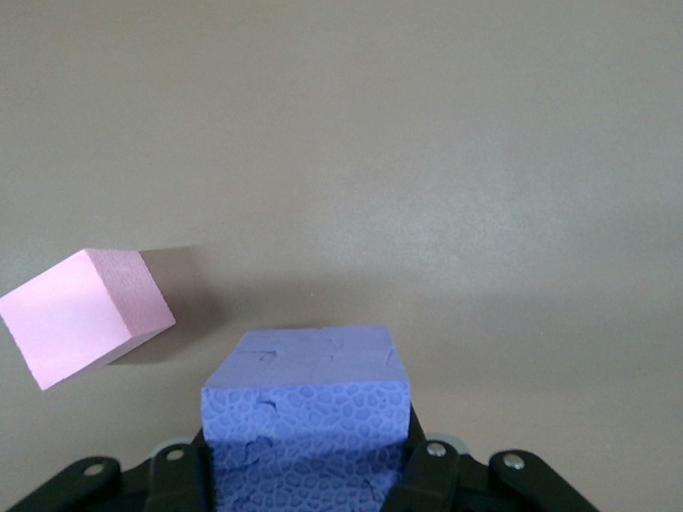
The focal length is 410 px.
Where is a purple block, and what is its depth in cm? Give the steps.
Position in the image: (306, 405)
Edge pixels: (203, 419), (408, 419)
Apparent span = 408 - 203 = 205 px
Real span: about 5.9 cm
Depth = focal length * real span / apparent span = 410 * 5.9 / 205 = 11.8 cm
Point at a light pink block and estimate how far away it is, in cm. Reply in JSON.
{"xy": [96, 306], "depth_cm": 23.3}
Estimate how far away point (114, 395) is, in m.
0.292
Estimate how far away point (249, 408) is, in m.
0.117
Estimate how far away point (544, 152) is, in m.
0.281
